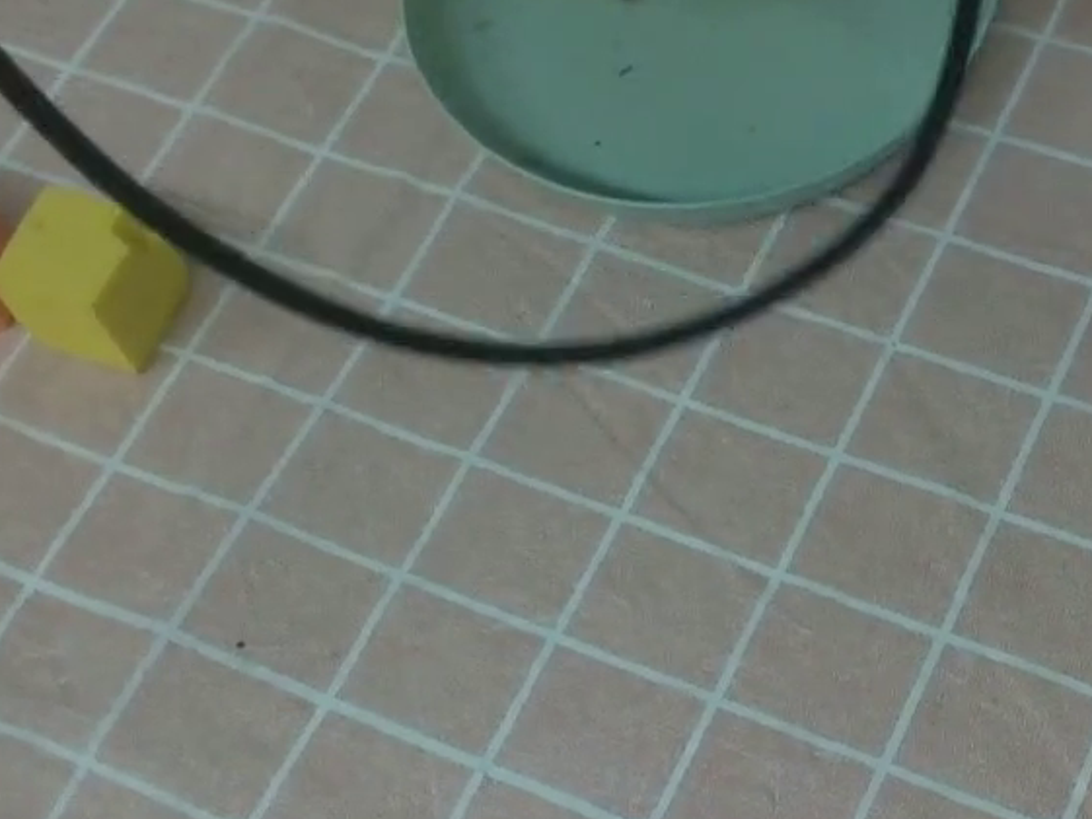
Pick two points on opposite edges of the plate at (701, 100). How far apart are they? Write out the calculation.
Actual span ≈ 16.6 cm
Opposite edges: (413, 56), (946, 36)
Span in the image = √((946 − 413)² + (56 − 36)²) = 533 px
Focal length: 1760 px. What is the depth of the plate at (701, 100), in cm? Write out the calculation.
Distance from the camera = focal length × actual span ÷ span in the image = 1760 × 16.6 ÷ 533 = 54.8 cm
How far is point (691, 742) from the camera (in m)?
0.461
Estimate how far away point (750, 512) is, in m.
0.488
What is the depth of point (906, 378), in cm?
50.2
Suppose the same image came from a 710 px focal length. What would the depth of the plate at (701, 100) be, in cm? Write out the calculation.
Distance from the camera = focal length × actual span ÷ span in the image = 710 × 16.6 ÷ 533 = 22.1 cm
